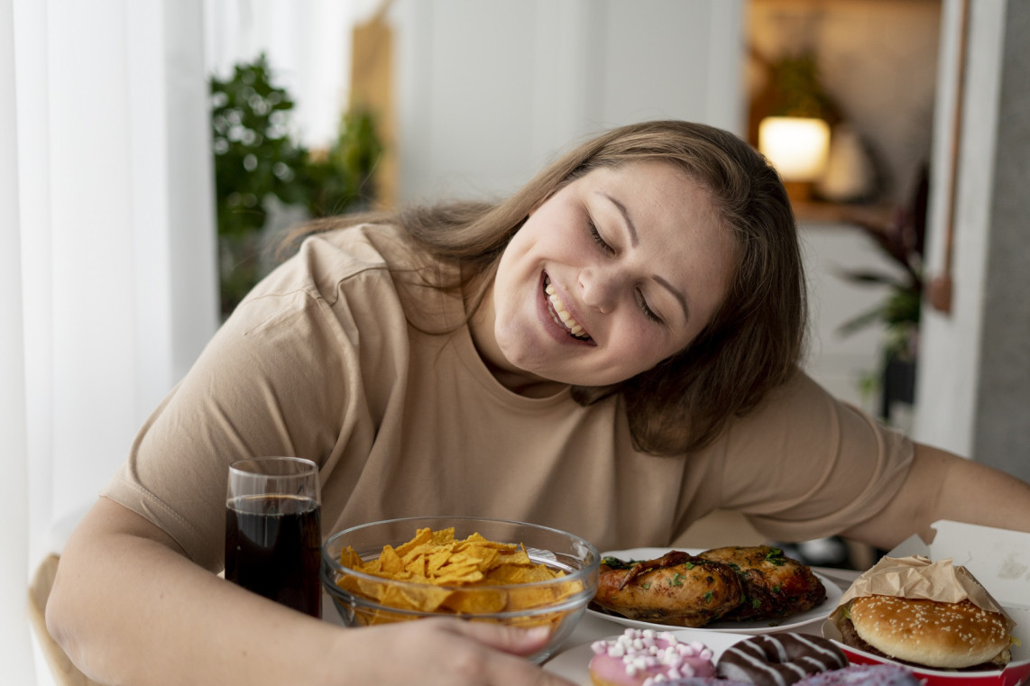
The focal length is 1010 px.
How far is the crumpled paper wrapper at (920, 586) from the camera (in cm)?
105.1
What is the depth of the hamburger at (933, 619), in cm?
102.1
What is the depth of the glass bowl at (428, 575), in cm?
92.2
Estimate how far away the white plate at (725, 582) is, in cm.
111.8
